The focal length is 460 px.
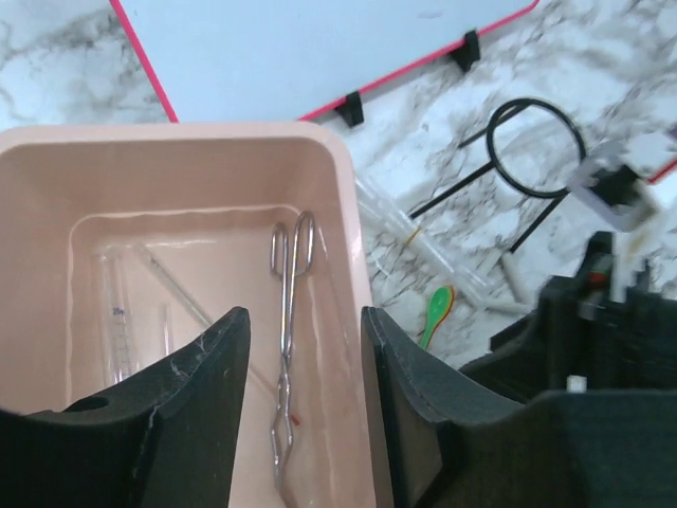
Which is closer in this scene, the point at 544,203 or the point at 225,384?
the point at 225,384

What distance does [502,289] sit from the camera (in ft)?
1.46

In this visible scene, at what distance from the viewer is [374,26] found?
0.42m

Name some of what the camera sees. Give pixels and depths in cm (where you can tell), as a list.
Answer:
- black wire ring stand (534, 148)
- clear graduated tube (119, 318)
- pink tub (164, 137): 26.5 cm

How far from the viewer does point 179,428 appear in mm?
82

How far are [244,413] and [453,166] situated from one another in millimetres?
307

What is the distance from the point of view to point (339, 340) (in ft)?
1.02

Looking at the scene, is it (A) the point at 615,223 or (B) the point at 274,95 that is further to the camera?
(B) the point at 274,95

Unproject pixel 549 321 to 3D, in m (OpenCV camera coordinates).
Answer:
(0.112, 0.036, 0.244)

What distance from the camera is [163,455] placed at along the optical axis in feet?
0.24

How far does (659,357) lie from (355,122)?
0.31 m

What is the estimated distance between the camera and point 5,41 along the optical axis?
41.1 centimetres

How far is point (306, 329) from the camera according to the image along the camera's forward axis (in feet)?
1.25

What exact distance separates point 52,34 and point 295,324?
35.4 cm

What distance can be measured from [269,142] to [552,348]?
0.20 m

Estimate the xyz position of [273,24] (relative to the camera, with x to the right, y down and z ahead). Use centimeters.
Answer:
(-5.3, -18.6, 37.1)

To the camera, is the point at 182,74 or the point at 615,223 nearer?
the point at 615,223

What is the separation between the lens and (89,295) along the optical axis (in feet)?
1.14
